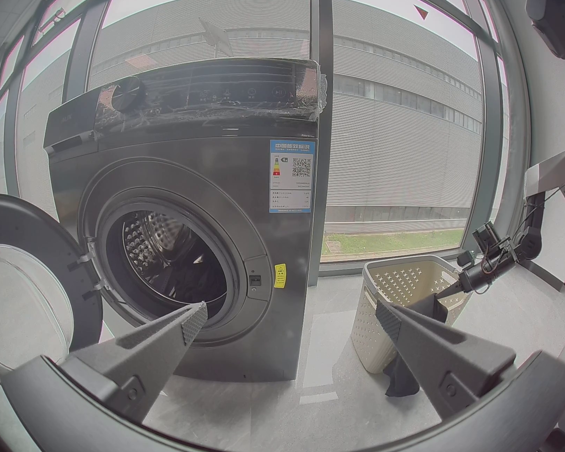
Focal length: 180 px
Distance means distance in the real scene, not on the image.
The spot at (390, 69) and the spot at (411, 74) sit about 5.9 inches from each other.
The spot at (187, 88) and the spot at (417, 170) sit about 46.2 inches from each other.
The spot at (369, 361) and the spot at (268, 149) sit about 27.8 inches from each other.
